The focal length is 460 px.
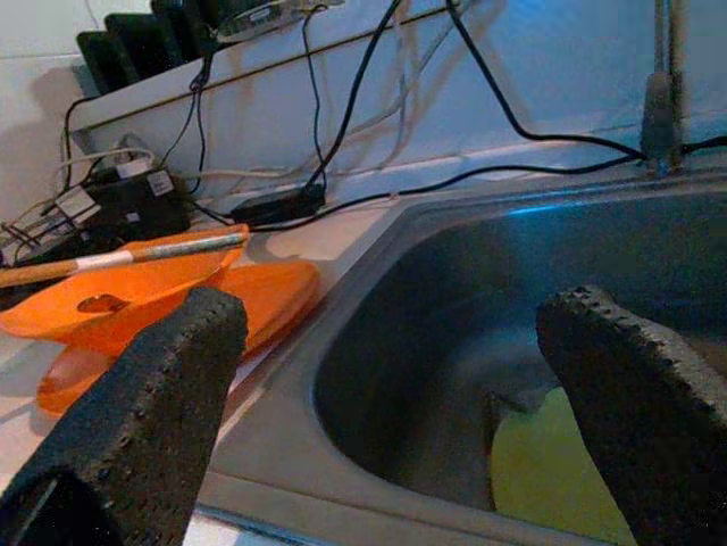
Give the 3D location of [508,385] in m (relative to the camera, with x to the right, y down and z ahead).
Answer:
(0.149, 0.118, 0.450)

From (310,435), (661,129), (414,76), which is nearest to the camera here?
(310,435)

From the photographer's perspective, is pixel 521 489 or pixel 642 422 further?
pixel 521 489

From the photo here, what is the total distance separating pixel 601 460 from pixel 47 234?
2.835 ft

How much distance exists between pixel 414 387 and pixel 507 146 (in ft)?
0.96

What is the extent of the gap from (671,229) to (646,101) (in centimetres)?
11.3

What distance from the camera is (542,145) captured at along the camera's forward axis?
0.49 m

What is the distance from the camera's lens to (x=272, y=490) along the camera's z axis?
205 millimetres

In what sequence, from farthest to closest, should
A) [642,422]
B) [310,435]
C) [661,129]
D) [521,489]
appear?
1. [661,129]
2. [521,489]
3. [310,435]
4. [642,422]

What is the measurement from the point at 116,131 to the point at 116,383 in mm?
850

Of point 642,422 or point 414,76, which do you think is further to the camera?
point 414,76

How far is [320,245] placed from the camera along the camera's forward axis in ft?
1.66

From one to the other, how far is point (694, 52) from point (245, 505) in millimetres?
503

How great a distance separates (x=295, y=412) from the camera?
256 millimetres

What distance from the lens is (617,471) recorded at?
0.08 metres

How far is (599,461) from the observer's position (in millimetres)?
84

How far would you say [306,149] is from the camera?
621mm

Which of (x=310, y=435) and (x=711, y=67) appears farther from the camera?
(x=711, y=67)

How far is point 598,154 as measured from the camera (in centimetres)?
47.0

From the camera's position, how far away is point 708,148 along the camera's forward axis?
16.96 inches

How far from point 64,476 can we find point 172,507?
0.02 m

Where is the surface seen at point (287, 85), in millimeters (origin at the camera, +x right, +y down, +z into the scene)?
(-91, -232, 586)

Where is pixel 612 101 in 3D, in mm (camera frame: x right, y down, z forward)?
(253, -163, 448)
